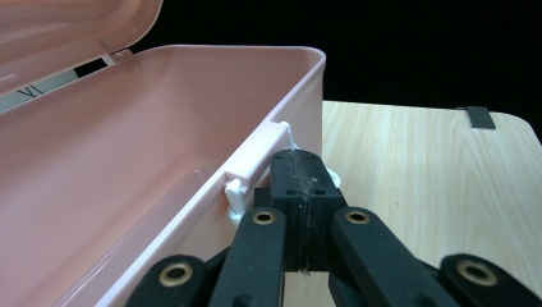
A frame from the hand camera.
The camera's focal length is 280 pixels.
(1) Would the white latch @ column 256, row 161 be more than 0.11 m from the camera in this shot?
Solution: No
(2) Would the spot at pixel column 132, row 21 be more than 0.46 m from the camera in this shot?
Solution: No
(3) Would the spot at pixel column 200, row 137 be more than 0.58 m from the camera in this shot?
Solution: No
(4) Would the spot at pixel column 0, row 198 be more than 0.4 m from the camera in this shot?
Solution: No
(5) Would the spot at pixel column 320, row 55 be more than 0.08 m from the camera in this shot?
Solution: Yes
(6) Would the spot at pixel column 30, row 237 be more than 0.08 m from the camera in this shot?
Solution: Yes
